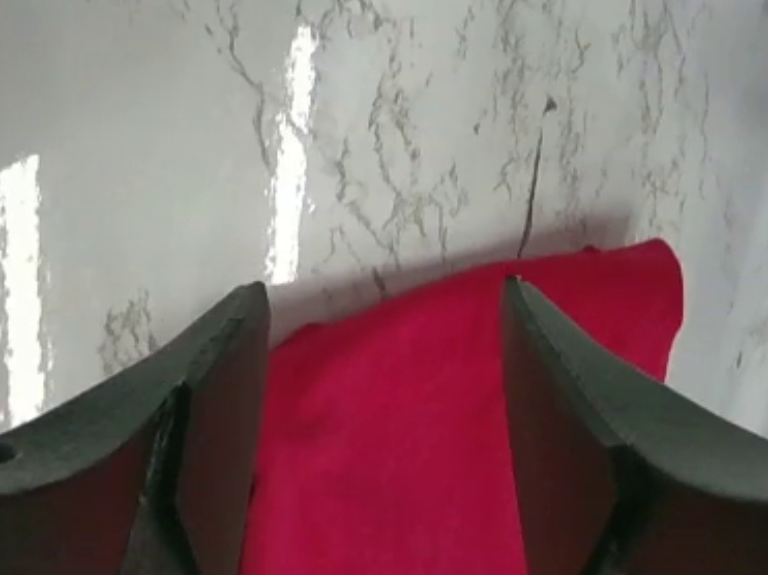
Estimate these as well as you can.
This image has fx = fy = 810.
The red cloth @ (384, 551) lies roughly 14.6 centimetres from the fingertips.
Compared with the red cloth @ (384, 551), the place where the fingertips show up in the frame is higher.
